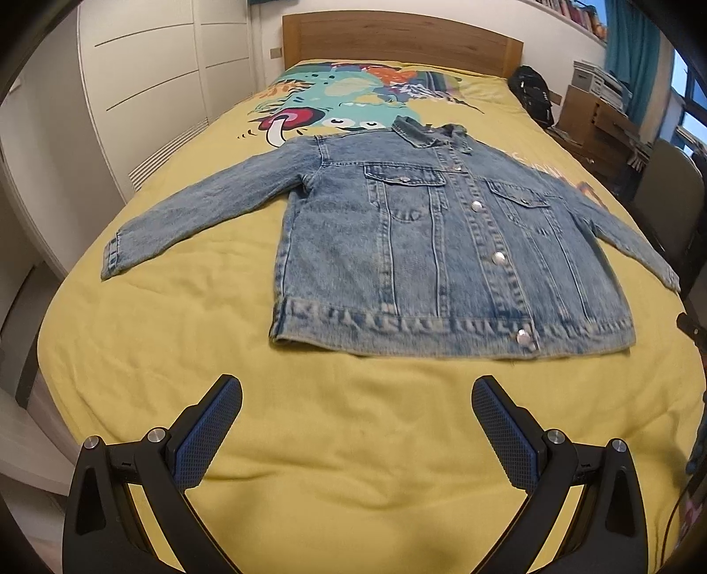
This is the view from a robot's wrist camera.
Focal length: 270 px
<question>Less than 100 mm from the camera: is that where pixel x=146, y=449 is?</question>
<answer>Yes</answer>
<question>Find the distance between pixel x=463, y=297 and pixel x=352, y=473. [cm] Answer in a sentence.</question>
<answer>A straight line from pixel x=463, y=297 to pixel x=352, y=473 would be 18.7 cm long.</answer>
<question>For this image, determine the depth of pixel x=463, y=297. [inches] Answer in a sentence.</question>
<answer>Pixel x=463, y=297 has a depth from the camera of 9.9 in.</answer>
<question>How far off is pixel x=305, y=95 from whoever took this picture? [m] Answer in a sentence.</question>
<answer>Pixel x=305, y=95 sits 0.759 m from the camera.</answer>
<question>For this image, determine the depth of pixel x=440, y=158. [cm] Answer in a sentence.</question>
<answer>The range from the camera to pixel x=440, y=158 is 41.1 cm.</answer>
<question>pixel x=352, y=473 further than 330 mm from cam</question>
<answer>No</answer>
